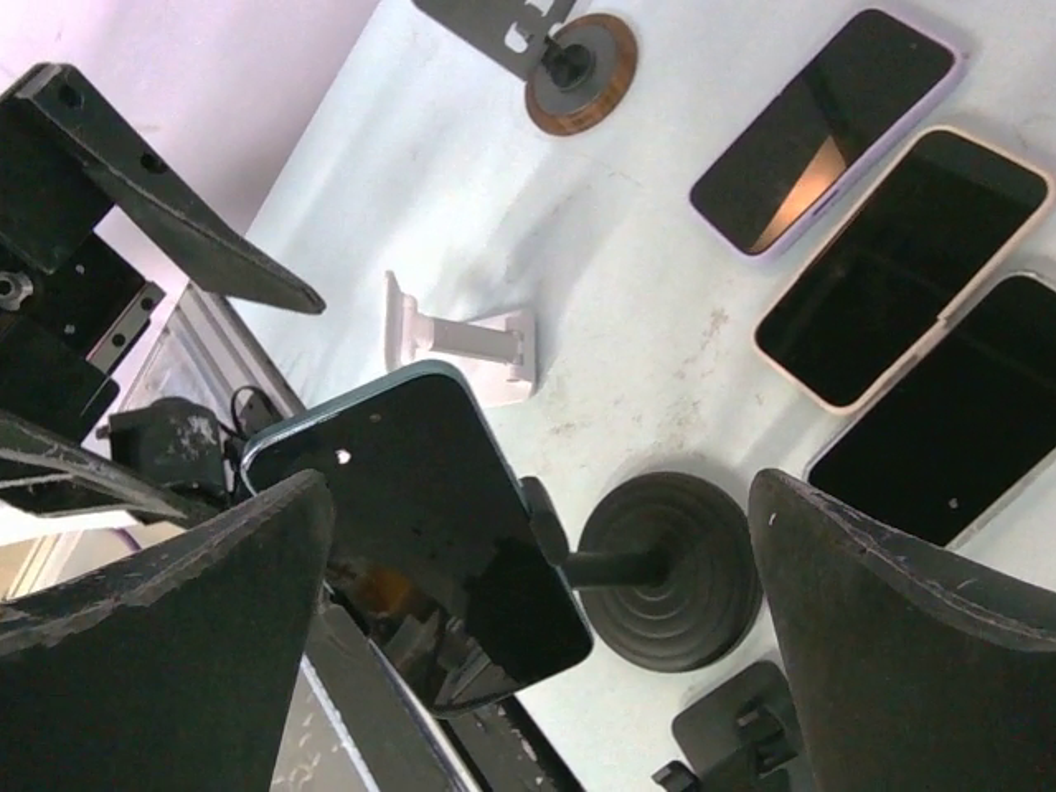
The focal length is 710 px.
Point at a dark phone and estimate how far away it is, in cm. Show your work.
Position in the image: (1032, 363)
Opposite edges: (923, 358), (1030, 469)
Size in pixels = sqrt((1030 - 923)^2 + (469 - 358)^2) = 154 px
Physical size: about 6.8 cm
Depth = focal length * physical size / size in pixels = 710 * 6.8 / 154 = 31.4 cm
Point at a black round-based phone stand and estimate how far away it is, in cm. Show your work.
Position in the image: (659, 570)
Opposite edges: (622, 483), (715, 660)
Size in pixels = sqrt((715 - 622)^2 + (660 - 483)^2) = 200 px
Physical size: about 11.0 cm
Depth = focal length * physical size / size in pixels = 710 * 11.0 / 200 = 39.0 cm
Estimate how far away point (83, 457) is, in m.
0.23
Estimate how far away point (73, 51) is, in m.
0.60
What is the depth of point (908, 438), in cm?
34.7
